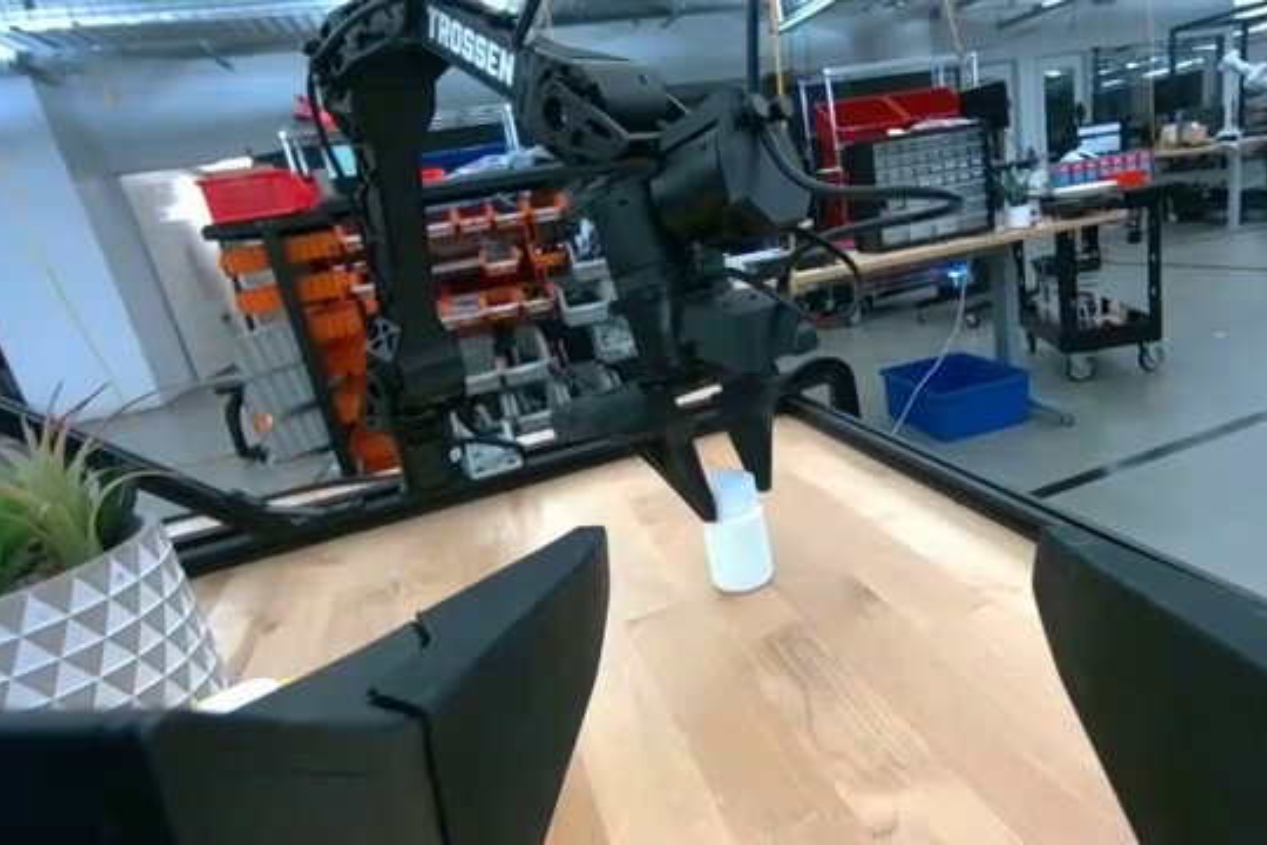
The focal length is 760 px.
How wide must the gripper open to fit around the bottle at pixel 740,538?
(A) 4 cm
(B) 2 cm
(A)
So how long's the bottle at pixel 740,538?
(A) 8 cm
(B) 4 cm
(A)
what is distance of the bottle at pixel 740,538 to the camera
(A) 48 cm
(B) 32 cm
(A)
